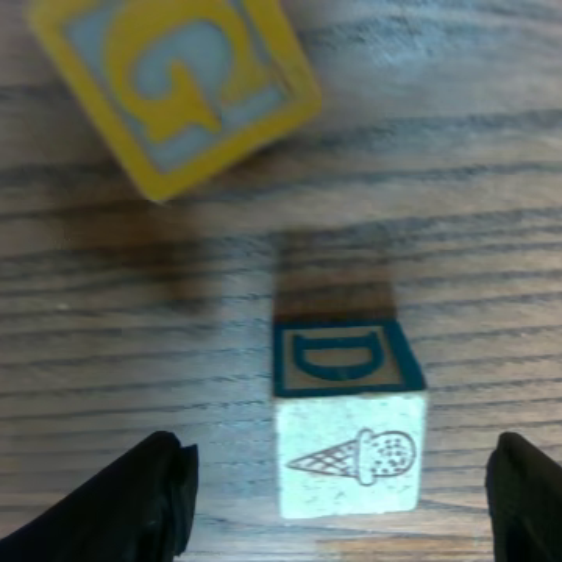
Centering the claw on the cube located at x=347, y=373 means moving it 0.6 centimeters to the right and 1.3 centimeters up.
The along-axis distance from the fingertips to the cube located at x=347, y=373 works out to 1.0 centimeters.
